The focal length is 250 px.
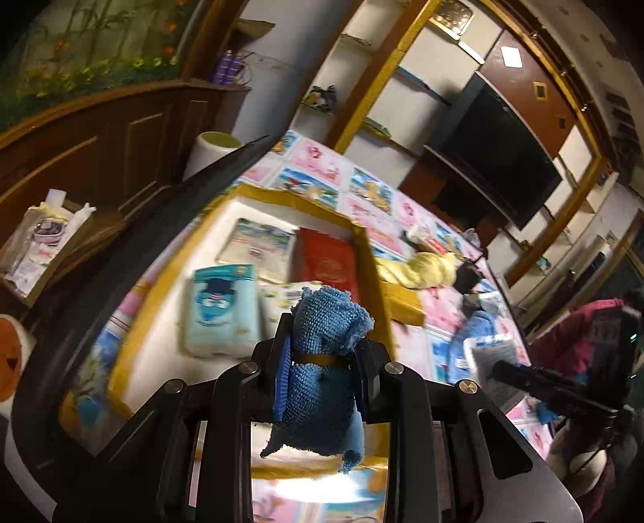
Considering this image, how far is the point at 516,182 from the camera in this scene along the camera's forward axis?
1369 mm

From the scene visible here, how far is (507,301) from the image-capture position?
61.0cm

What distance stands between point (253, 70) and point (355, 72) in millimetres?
674

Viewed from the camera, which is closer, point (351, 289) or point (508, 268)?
point (351, 289)

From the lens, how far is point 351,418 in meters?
0.083

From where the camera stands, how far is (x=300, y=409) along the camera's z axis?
0.081 m

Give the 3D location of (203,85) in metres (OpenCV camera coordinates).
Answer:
(-0.597, -0.918, 0.933)

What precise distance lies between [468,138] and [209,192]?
1653mm

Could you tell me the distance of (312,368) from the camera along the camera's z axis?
9.1cm

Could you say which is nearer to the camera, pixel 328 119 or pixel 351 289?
pixel 351 289

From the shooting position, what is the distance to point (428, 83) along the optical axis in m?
1.189

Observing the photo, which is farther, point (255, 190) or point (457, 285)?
point (457, 285)

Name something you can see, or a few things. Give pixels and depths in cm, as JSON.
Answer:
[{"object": "rolled blue microfibre cloth", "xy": [322, 362], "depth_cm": 9.3}, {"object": "red packet", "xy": [330, 262], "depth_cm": 27.3}, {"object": "teal tissue pack", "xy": [221, 309], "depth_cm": 16.7}]

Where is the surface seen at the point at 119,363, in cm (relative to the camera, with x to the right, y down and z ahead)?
(-11.3, 5.7, 9.8)

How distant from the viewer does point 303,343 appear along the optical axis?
0.097 m

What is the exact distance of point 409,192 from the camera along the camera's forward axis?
169.2cm

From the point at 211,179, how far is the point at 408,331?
343 millimetres

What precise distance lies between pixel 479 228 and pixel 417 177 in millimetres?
766
